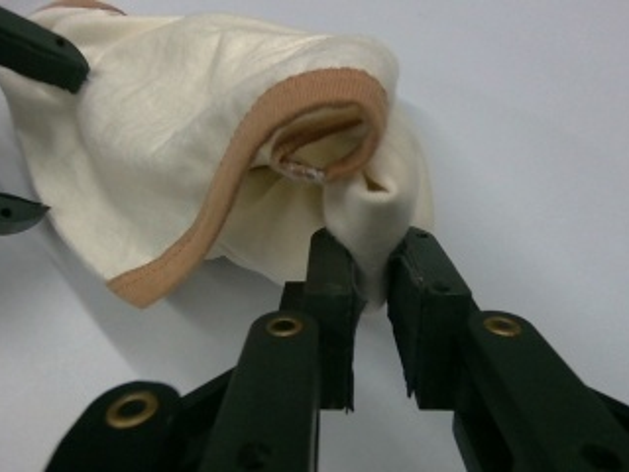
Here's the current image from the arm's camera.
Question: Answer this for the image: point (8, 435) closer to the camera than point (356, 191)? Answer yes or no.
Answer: no

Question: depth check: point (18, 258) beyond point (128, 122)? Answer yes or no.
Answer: yes

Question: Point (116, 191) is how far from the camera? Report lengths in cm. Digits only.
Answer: 14.1

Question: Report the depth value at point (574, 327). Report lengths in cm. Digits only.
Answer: 13.8

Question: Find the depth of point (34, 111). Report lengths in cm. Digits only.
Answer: 17.3

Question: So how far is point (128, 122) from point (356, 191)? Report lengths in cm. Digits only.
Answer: 8.9

